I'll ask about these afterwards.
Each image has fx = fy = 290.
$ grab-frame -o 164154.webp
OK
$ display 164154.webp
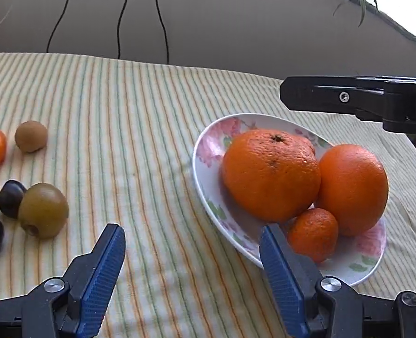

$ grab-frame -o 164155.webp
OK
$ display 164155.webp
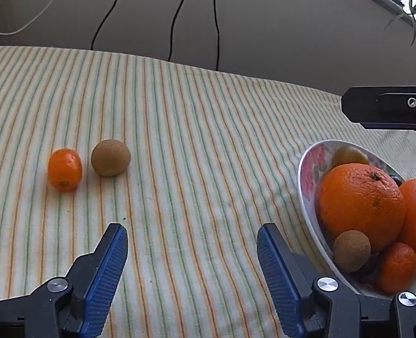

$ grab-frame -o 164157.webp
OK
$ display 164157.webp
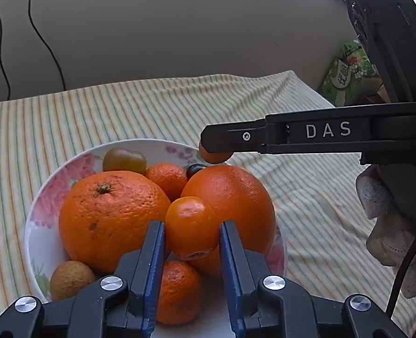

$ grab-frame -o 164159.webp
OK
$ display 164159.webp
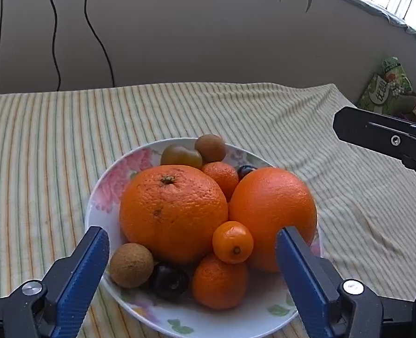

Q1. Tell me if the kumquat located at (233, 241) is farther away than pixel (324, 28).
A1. nope

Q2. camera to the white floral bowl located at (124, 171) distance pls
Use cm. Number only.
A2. 21.9

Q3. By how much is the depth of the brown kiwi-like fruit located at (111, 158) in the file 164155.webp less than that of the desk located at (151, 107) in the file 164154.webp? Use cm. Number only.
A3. 9.9

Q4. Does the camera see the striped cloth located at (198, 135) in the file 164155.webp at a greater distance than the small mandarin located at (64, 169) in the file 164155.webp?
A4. yep

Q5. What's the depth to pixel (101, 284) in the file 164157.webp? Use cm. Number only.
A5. 7.7

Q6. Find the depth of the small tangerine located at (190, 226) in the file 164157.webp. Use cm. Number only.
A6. 11.4

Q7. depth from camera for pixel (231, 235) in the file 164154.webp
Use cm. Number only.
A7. 16.2

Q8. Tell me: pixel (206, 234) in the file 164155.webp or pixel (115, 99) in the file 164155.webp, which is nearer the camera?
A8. pixel (206, 234) in the file 164155.webp

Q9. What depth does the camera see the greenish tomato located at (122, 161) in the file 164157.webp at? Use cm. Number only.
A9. 19.8

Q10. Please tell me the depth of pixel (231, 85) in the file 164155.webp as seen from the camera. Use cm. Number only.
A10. 31.8

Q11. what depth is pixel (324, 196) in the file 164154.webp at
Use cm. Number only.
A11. 19.7

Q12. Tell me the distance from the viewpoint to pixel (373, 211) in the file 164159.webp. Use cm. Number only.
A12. 29.3

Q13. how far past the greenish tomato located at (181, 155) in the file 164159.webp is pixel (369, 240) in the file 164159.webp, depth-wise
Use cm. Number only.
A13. 3.8

